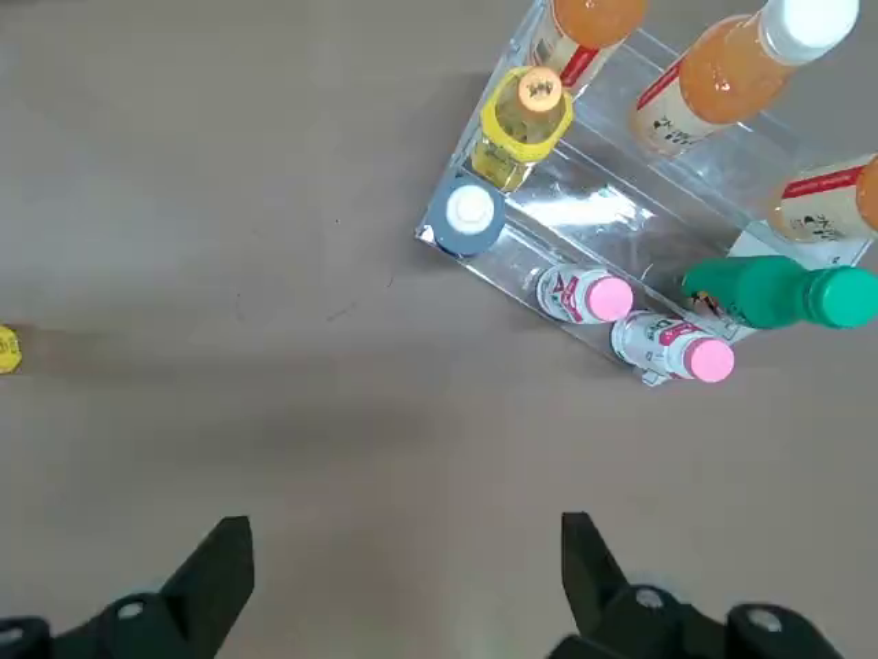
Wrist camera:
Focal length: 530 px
<question>Would the green bottle near 766,291 be cut away before the middle if you cropped the photo bit by bit from its left side?</question>
<answer>No</answer>
<question>As the camera sees it, on which side, left or right, is the yellow bottle near 528,110 free to be touched without a sideways swipe also catching the green bottle near 766,291?</question>
<answer>Left</answer>
